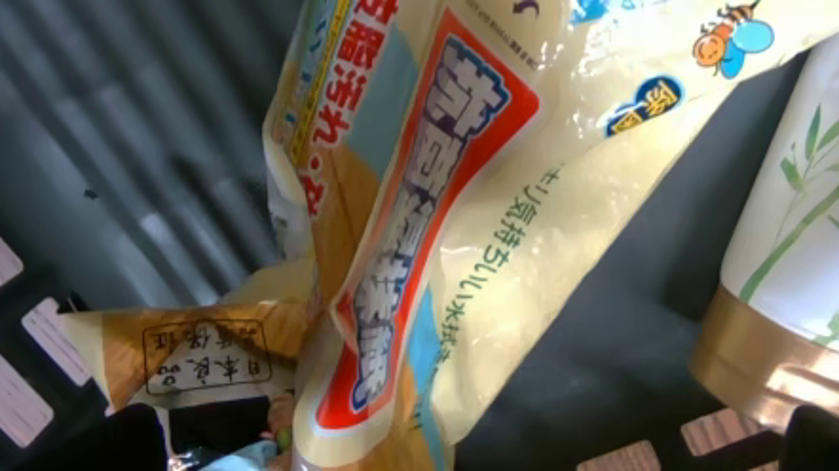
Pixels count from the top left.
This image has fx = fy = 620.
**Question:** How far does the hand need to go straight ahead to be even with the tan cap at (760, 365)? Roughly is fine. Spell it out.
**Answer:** Five centimetres

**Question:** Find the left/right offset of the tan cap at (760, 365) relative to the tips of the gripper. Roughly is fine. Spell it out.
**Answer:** Right eight centimetres

